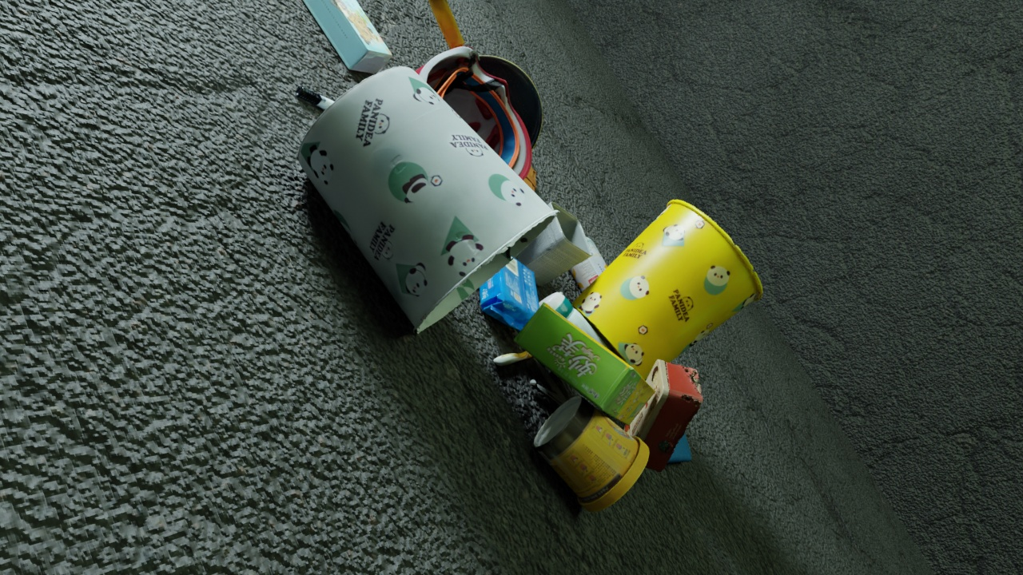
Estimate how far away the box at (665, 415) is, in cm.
115.1
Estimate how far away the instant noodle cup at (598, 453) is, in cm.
97.5
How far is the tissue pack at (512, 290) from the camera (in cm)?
111.6
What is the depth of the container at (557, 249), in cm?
125.8
